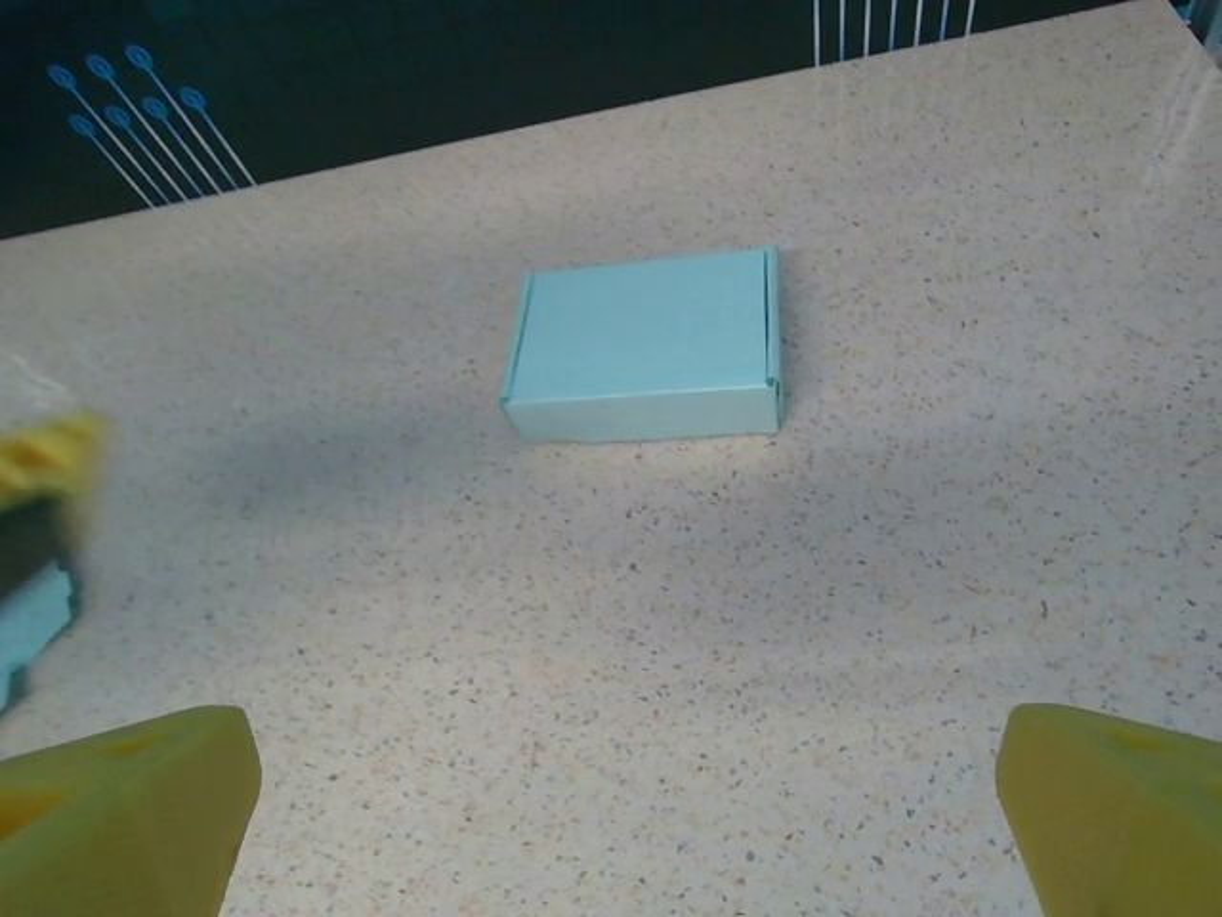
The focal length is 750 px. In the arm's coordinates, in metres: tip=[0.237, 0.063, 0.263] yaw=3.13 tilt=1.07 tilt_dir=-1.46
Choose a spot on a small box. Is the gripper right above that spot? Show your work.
Small box: pixel (642, 348)
Spot straight below the gripper: (765, 897)
Gap right in the picture ≈ -0.032 m
Gap up in the picture ≈ 0.260 m
Picture right, in the arm's axes = (cos(yaw), sin(yaw)) = (cos(3.13), sin(3.13)) = (-1.000, 0.012)
Picture up, in the arm's axes = (-sin(yaw), cos(yaw)) = (-0.012, -1.000)
Move = gap right * picture right + gap up * picture up = -0.032 * (-1.000, 0.012) + 0.260 * (-0.012, -1.000) = (0.029, -0.260) m
Goal = tip + move = (0.237, 0.063) + (0.029, -0.260) = (0.266, -0.197) m
Distance to move = sqrt(0.029^2 + (-0.260)^2) = 0.262 m
Lined up (within 0.02 m)? 0.262 >= 0.02, so no
